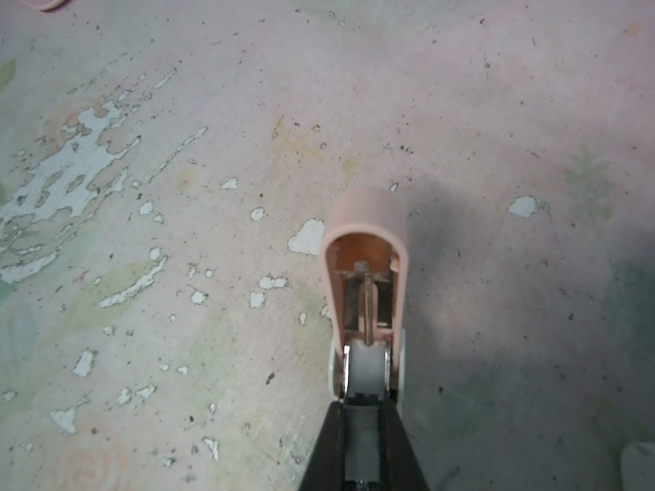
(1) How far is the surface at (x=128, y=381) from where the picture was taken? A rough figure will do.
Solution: About 14 centimeters.
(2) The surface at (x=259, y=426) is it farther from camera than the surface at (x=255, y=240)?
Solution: No.
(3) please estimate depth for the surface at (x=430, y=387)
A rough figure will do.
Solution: About 11 centimeters.
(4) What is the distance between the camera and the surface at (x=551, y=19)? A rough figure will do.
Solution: About 14 centimeters.
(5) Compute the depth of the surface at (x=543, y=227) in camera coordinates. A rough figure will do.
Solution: About 11 centimeters.
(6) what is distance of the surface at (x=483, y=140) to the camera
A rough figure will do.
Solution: About 13 centimeters.
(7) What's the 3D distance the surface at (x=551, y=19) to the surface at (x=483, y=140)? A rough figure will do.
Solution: About 8 centimeters.
